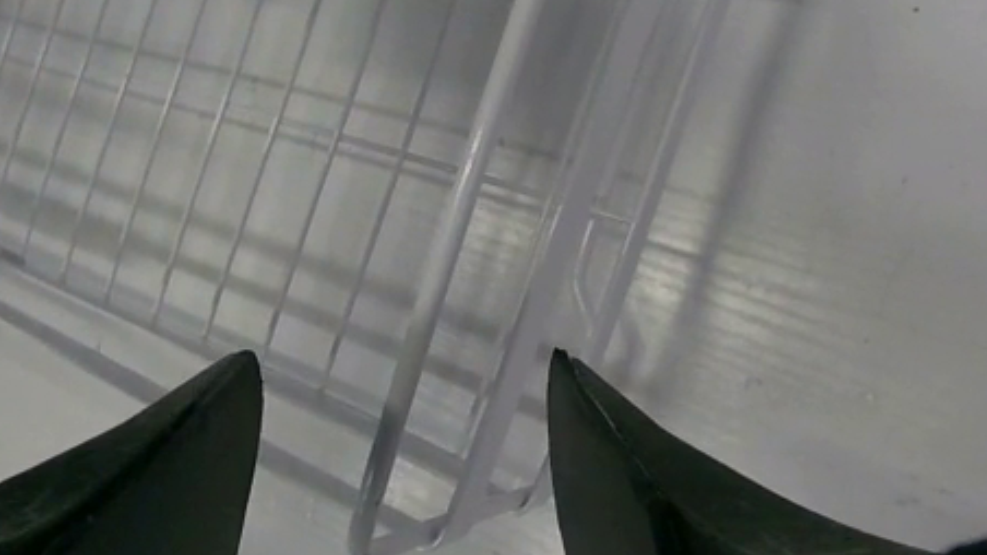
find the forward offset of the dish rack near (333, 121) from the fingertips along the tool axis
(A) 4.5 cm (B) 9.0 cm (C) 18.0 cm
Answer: C
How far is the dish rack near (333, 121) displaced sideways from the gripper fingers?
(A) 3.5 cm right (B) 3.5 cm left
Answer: B
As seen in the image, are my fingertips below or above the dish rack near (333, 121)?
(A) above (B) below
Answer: B
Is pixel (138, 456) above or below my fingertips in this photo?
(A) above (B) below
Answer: B
